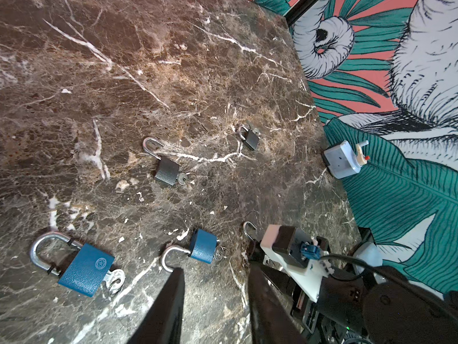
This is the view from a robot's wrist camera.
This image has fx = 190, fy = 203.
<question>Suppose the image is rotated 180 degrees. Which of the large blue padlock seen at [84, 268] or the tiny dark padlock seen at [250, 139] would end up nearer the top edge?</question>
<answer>the large blue padlock</answer>
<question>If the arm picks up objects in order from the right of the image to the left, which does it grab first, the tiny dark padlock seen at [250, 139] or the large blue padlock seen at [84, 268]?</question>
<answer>the tiny dark padlock</answer>
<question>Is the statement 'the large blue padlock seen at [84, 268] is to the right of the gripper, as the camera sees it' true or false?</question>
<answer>false</answer>
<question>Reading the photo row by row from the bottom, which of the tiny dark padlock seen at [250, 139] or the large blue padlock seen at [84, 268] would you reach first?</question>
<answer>the large blue padlock</answer>
